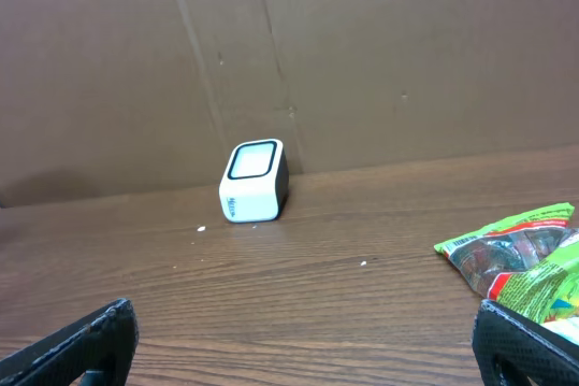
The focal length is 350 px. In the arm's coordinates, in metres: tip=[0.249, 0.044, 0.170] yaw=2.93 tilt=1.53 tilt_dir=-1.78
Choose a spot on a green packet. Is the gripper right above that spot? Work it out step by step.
Green packet: at (560, 272)
Where the gripper would land: below the picture
Gap right in the picture ~ 0.172 m
Gap up in the picture ~ 0.139 m
Picture right, in the arm's axes = (cos(yaw), sin(yaw)) = (cos(2.93), sin(2.93)) = (-0.978, 0.210)
Picture up, in the arm's axes = (-sin(yaw), cos(yaw)) = (-0.210, -0.978)
Move = gap right * picture right + gap up * picture up = 0.172 * (-0.978, 0.210) + 0.139 * (-0.210, -0.978) = (-0.197, -0.100) m
New position = tip + move = (0.249, 0.044) + (-0.197, -0.100) = (0.052, -0.056) m
Length of the move = sqrt((-0.197)**2 + (-0.100)**2) = 0.221 m
Lined up (within 0.02 m)? 0.221 >= 0.02, so no
